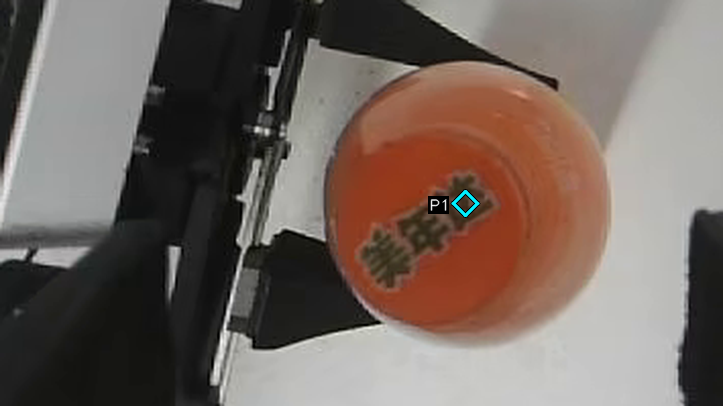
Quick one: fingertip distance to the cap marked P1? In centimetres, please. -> The fingertips are 3.4 centimetres from the cap marked P1.
